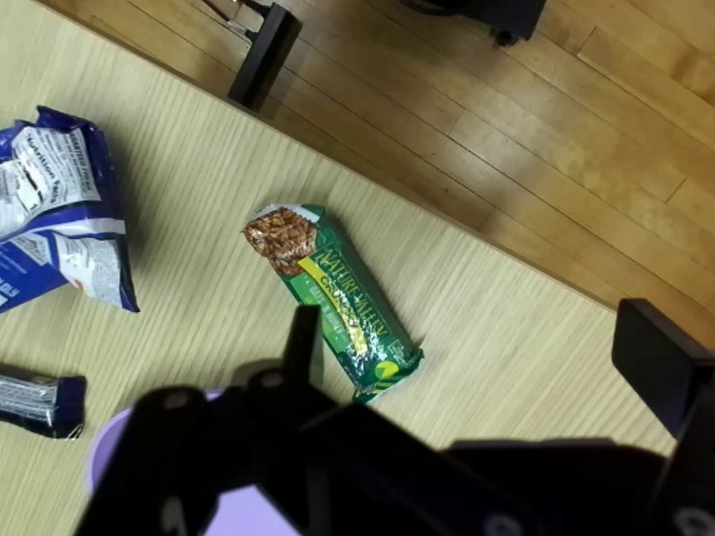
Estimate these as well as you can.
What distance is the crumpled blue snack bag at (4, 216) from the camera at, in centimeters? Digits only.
30.9
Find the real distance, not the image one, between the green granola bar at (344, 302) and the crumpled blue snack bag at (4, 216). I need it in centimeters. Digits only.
19.7
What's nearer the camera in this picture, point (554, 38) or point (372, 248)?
point (372, 248)
